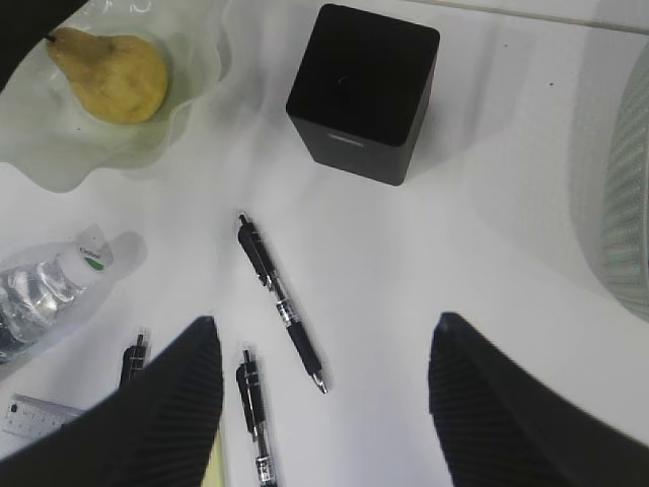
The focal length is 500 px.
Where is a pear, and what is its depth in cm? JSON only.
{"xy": [116, 73], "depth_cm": 36.8}
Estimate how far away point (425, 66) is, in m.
0.290
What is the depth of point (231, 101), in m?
0.418
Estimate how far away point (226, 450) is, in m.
0.371
